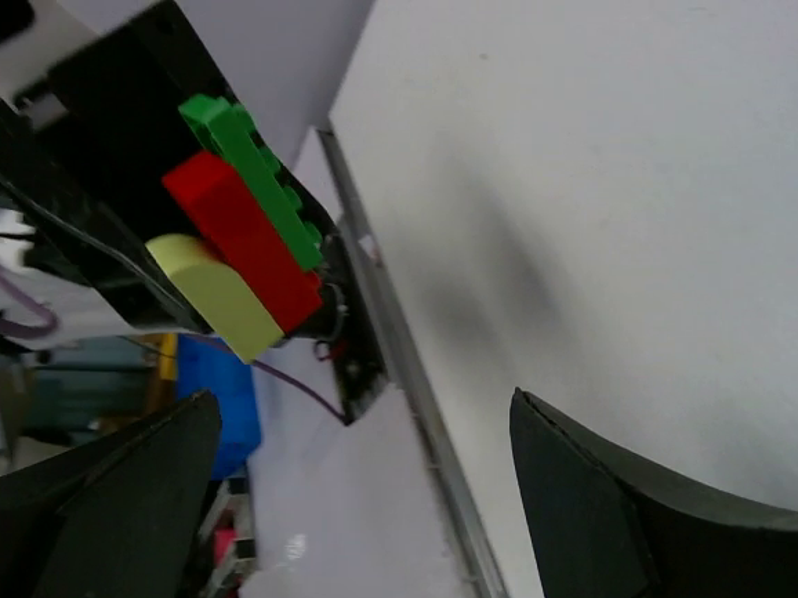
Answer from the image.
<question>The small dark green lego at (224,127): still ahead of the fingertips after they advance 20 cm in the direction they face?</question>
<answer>No</answer>
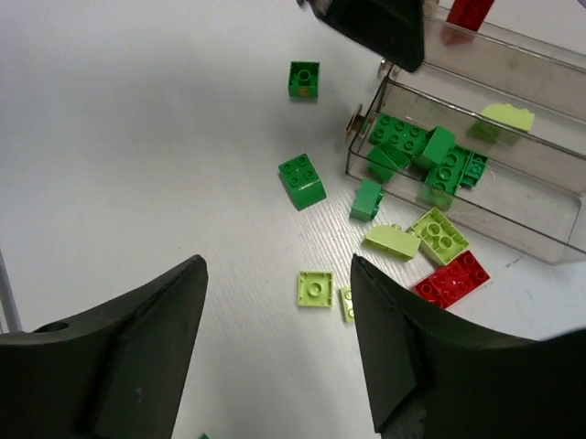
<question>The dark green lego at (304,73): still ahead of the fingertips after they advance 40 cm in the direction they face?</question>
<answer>No</answer>
